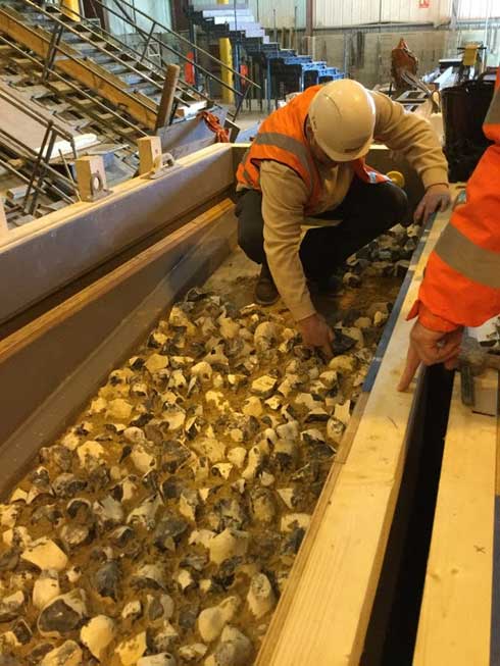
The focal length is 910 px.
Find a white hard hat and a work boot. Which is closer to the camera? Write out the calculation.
White hard hat: pixel (343, 119), depth ~ 263.0 cm
Work boot: pixel (265, 288), depth ~ 329.8 cm
Compare the depths: 263.0 < 329.8
Answer: white hard hat
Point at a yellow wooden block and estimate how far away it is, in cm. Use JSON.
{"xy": [91, 177], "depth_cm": 295.6}
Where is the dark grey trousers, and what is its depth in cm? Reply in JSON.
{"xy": [328, 241], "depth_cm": 323.0}
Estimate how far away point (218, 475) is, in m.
2.490
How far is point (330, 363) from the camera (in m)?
2.881
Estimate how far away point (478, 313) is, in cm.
199.9
